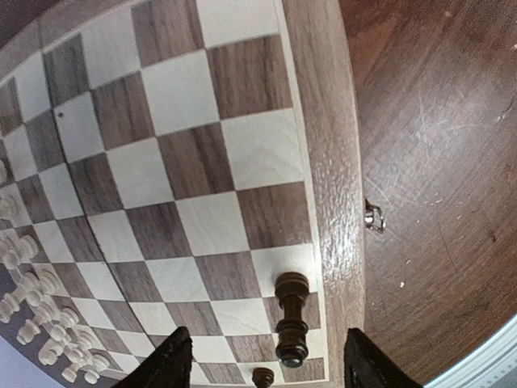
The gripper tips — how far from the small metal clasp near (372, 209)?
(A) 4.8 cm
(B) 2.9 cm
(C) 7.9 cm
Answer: C
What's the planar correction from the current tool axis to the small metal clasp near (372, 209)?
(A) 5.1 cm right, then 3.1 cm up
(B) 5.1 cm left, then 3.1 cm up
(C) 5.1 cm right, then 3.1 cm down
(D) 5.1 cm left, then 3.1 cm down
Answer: A
